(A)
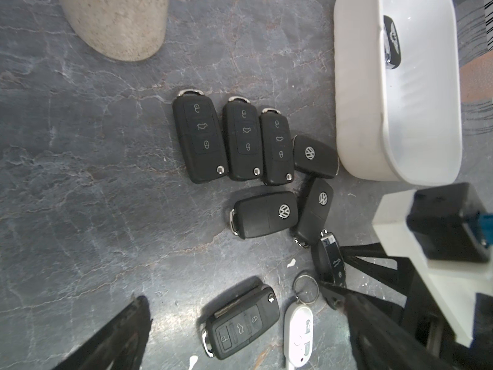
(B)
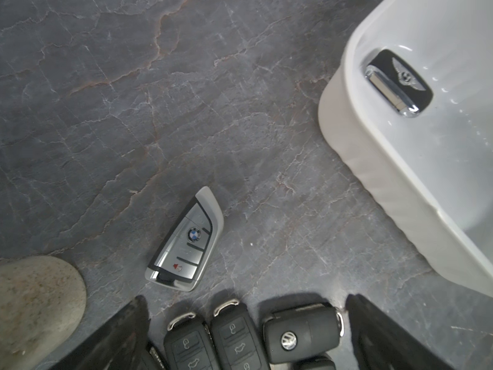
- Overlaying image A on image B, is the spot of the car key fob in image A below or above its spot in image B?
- Above.
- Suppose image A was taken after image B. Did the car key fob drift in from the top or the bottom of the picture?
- The bottom.
